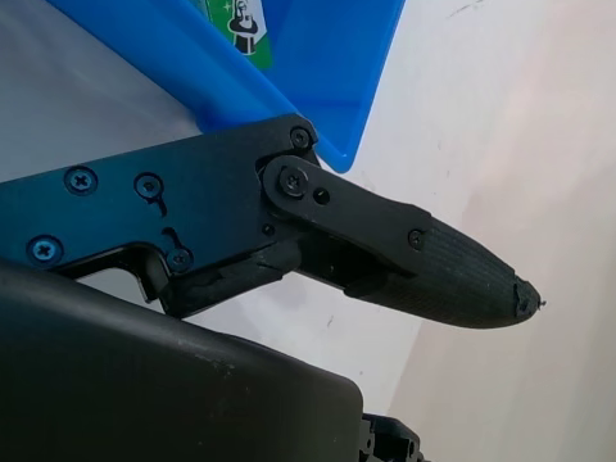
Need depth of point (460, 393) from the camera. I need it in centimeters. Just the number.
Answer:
71.2
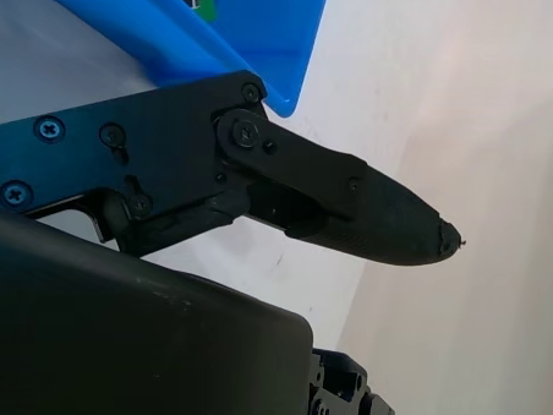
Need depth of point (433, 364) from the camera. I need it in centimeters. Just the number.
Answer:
69.7
